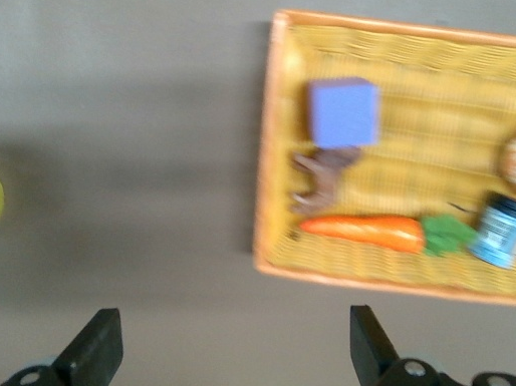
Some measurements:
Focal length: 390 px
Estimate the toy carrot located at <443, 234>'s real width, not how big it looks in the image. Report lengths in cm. I'd put it at 4 cm.
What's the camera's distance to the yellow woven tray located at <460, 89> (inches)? Estimated at 17 in.
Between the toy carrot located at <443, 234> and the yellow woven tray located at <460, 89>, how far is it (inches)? It's about 7 in.
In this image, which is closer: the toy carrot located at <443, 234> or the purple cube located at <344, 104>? Going with the purple cube.
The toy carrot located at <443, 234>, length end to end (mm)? Best guess, 177 mm.
